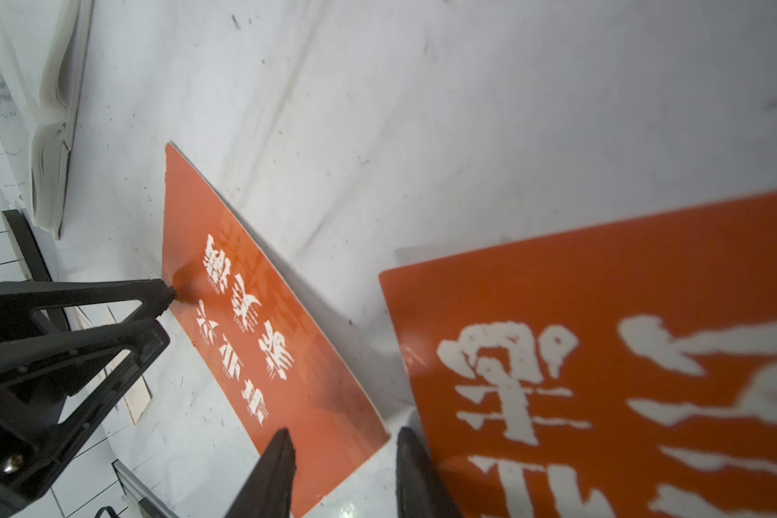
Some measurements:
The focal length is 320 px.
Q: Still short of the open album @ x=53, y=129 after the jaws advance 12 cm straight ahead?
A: yes
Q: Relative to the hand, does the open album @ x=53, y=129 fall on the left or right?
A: left
